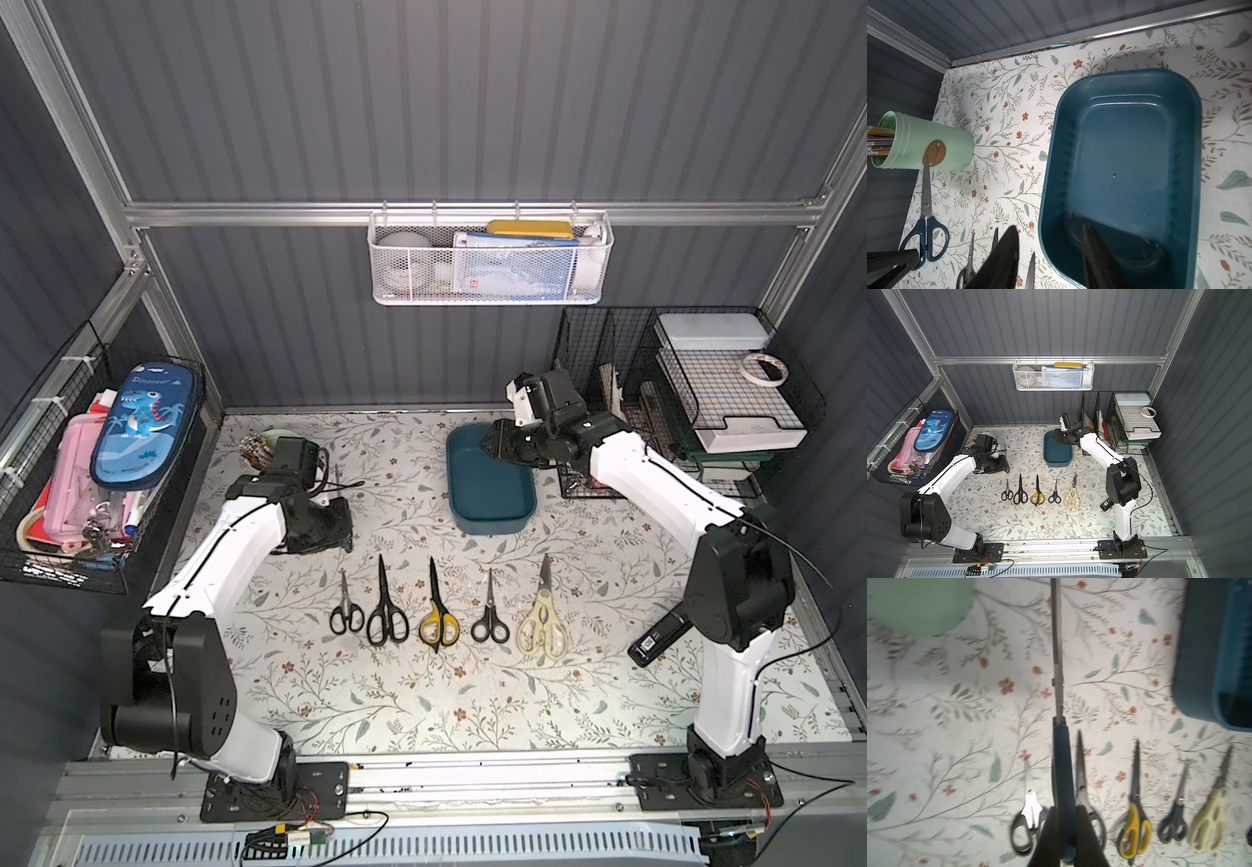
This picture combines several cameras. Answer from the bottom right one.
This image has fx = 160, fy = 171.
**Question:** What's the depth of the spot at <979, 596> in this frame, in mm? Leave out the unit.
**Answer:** 167

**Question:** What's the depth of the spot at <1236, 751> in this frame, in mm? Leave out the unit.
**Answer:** 297

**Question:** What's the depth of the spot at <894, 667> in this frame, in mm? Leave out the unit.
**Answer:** 159

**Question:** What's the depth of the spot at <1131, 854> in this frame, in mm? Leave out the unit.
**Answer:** 241

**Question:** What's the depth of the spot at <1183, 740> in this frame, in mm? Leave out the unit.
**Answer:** 260

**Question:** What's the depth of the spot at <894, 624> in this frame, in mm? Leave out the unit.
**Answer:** 152

